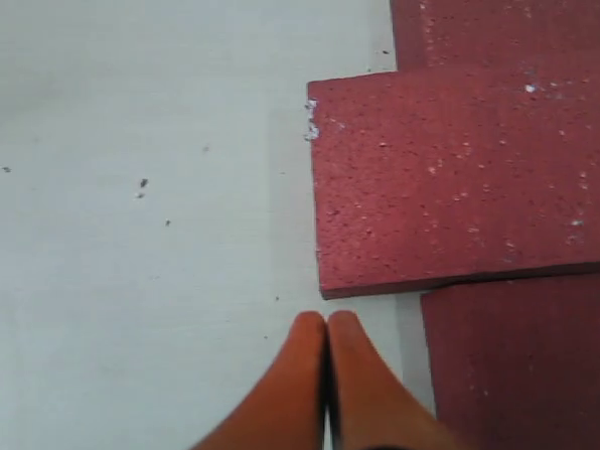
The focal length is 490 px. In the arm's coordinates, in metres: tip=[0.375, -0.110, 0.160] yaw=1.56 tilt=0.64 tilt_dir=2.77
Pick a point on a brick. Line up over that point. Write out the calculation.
Brick: pixel (457, 173)
Spot straight below the gripper: (245, 341)
Offset right in the image ≈ 0.110 m
Offset up in the image ≈ 0.093 m
Image right, in the arm's axes = (cos(yaw), sin(yaw)) = (cos(1.56), sin(1.56)) = (0.011, 1.000)
Image up, in the arm's axes = (-sin(yaw), cos(yaw)) = (-1.000, 0.011)
Move = offset right * image right + offset up * image up = 0.110 * (0.011, 1.000) + 0.093 * (-1.000, 0.011) = (-0.092, 0.111) m
Goal = tip + move = (0.375, -0.110) + (-0.092, 0.111) = (0.283, 0.001) m
Distance to move = sqrt((-0.092)^2 + 0.111^2) = 0.144 m
Lined up before moving (within 0.02 m)? 0.144 >= 0.02, so no
